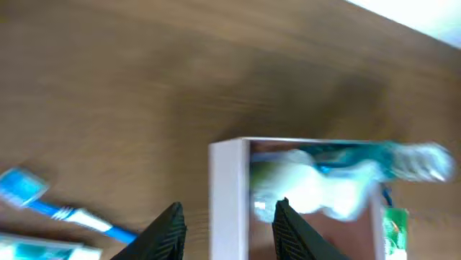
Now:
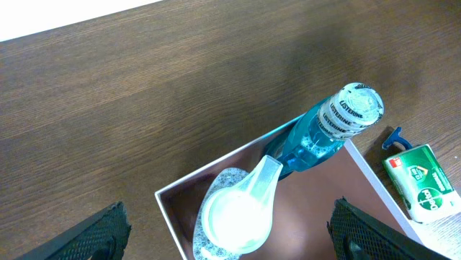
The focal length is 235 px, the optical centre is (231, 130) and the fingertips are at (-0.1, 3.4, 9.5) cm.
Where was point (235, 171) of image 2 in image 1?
[307, 156]
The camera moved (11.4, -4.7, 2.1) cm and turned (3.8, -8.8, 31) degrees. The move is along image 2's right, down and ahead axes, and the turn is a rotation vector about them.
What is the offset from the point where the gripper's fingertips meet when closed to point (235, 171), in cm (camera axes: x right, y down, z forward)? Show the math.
In image 1: (307, 156)
Lens distortion: small
Without the rotation = (307, 156) rotated by (-3.8, 8.8, -31) degrees = (355, 117)
Disparity in x = 355 − 235 = 120 px
Pixels from centre = 355 − 231 = 124 px
Depth = (focal length × move right − pixels from centre × move ahead) ÷ disparity = (235 × 11.4 − 124 × 2.1) ÷ 120 = (2679 − 260.4) ÷ 120 = 2418.6 ÷ 120 = 20.2 cm
Right of the camera = (x − centre x) × depth ÷ focal length = (235 − 231) × 20.2 ÷ 235 = 0.3 cm
Down from the camera = (y − centre y) × depth ÷ focal length = (171 − 130) × 20.2 ÷ 235 = 3.5 cm
Offset = (right, down, depth) − fingertips = (0.3, 3.5, 20.2) − (-0.1, 3.4, 9.5) = (0.4, 0.1, 10.7) cm
Would closing now pinch that exact spot? no
